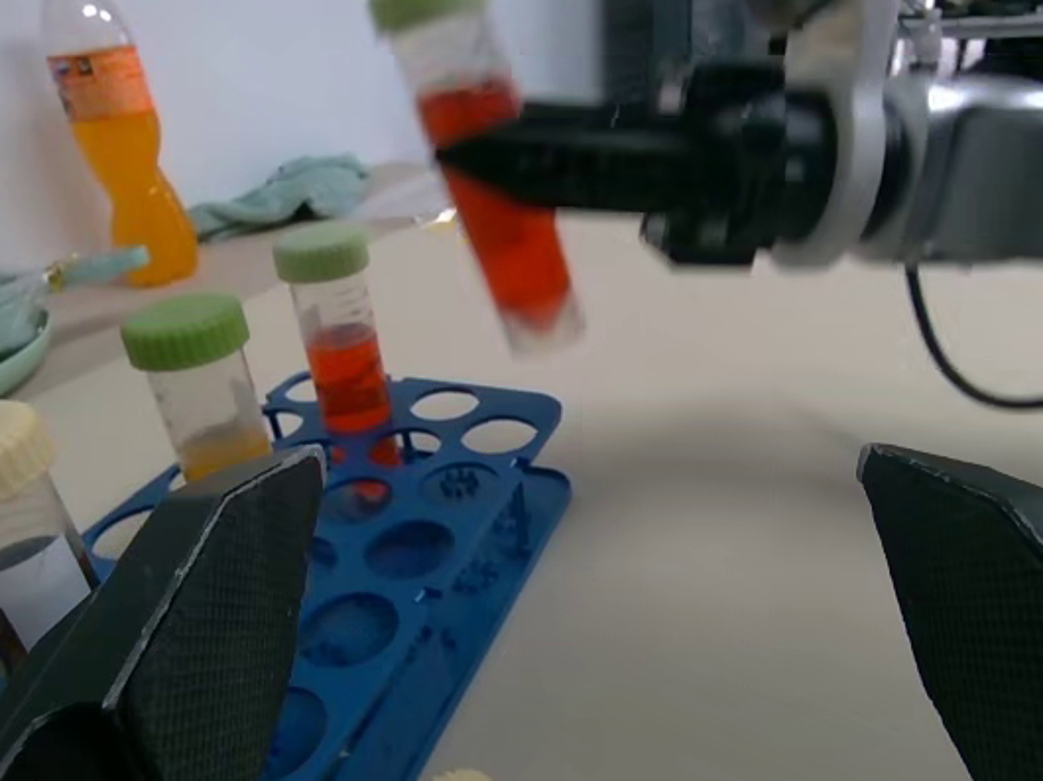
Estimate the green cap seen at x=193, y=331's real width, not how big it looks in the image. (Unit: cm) 3.2cm
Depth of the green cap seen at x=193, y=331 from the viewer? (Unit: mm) 208mm
